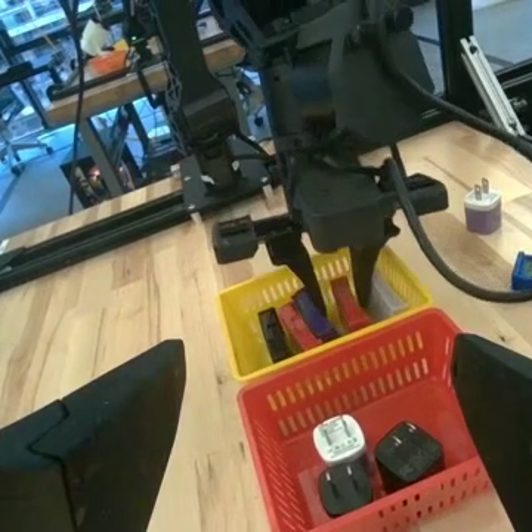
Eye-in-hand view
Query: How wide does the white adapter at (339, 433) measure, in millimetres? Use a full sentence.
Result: From the image, the width of the white adapter at (339, 433) is estimated at 29 mm.
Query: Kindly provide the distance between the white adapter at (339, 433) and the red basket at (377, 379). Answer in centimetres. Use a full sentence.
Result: The real-world distance between the white adapter at (339, 433) and the red basket at (377, 379) is approximately 5.9 cm.
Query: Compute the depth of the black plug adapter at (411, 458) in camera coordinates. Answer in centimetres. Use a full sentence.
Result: The distance from the camera to the black plug adapter at (411, 458) is 26.9 cm.
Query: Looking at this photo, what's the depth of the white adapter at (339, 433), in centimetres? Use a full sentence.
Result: From the viewpoint of this photo, the white adapter at (339, 433) is 29.9 cm away.
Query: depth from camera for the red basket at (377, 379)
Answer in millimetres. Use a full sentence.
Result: The z-distance from the camera to the red basket at (377, 379) is 341 mm.
